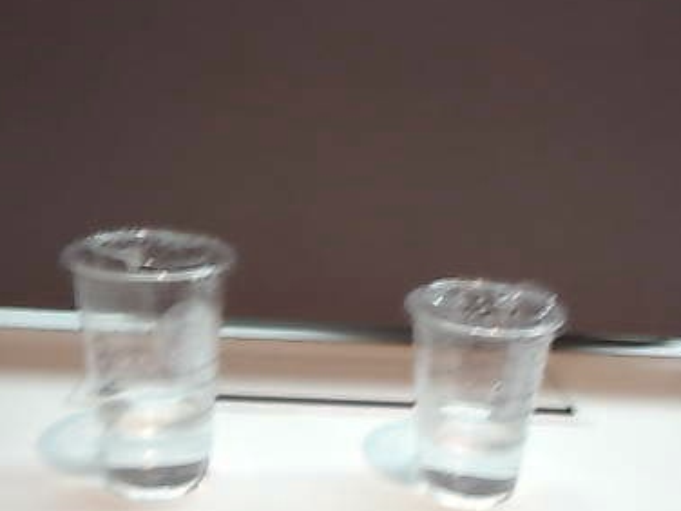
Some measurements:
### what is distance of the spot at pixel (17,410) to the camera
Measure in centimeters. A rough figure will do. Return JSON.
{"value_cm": 60}

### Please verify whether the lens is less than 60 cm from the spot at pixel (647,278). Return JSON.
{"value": false}

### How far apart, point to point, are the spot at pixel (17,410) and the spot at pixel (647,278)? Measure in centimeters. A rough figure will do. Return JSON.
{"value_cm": 54}

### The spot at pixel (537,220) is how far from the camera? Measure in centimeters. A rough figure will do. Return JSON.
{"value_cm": 72}

